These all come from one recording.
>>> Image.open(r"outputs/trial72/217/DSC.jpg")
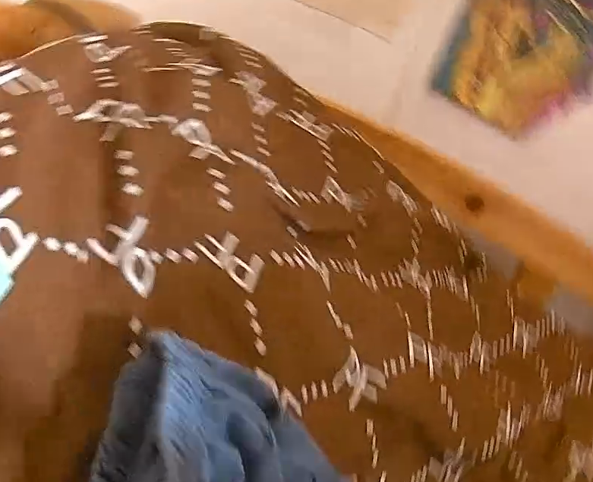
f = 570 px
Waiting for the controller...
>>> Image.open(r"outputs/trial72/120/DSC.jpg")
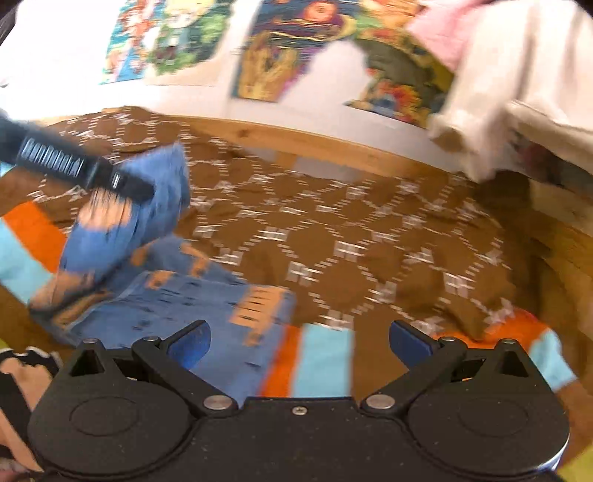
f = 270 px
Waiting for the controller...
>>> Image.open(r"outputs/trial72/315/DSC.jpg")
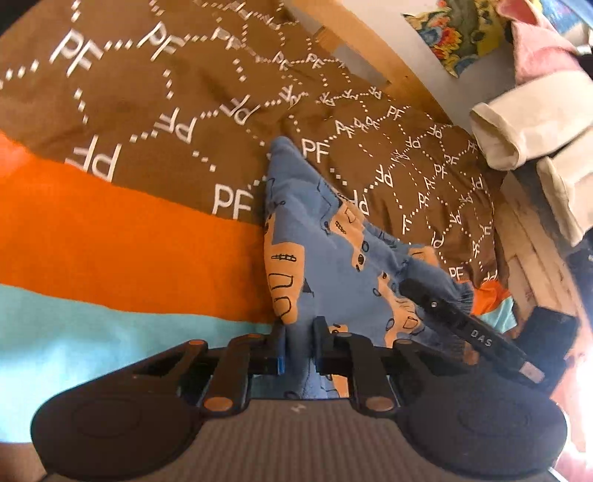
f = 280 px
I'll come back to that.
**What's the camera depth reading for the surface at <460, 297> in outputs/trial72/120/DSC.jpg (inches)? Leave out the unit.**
10.1

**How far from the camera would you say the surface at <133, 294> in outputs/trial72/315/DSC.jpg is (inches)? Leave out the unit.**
4.7

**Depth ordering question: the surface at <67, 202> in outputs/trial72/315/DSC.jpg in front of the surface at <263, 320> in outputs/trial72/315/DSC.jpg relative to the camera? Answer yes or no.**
Yes

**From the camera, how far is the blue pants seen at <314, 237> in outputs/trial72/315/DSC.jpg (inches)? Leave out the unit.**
7.3

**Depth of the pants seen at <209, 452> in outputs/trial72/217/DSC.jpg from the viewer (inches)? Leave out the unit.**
6.8

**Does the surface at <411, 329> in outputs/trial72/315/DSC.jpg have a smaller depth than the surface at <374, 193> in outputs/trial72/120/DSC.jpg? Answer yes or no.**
Yes

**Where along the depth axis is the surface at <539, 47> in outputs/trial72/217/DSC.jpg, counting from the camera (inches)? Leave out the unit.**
22.9

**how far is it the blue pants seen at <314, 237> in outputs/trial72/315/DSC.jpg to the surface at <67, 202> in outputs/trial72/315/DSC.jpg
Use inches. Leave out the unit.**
6.0

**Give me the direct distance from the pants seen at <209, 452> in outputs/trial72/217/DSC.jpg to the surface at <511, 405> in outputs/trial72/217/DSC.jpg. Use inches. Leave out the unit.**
12.6

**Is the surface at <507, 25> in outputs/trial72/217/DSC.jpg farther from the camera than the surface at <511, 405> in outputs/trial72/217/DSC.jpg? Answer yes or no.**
Yes

